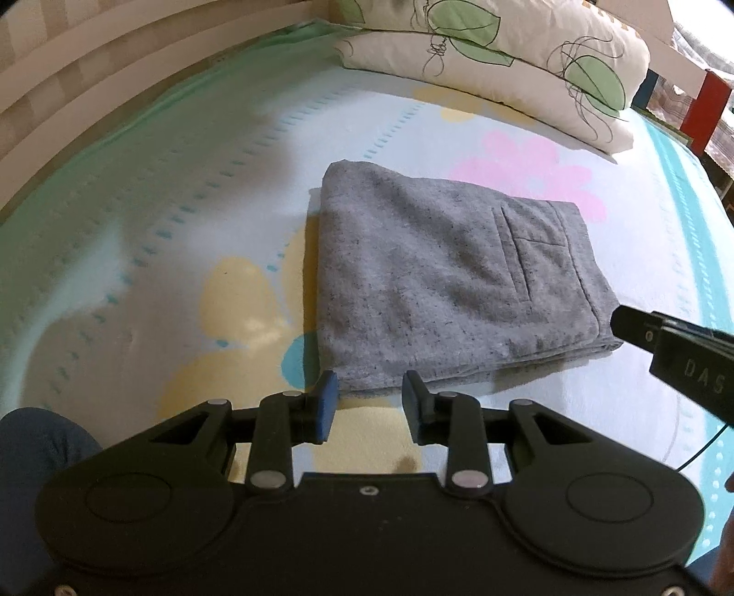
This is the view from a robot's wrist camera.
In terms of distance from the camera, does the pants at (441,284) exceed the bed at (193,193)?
No.
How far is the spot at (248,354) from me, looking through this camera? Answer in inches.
It's 10.0 in away.
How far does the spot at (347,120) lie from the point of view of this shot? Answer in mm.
485 mm.
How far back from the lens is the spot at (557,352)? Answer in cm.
Depth: 23.3 cm.
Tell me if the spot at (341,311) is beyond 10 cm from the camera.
Yes.
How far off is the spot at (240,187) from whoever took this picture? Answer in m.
Close to 0.372 m.
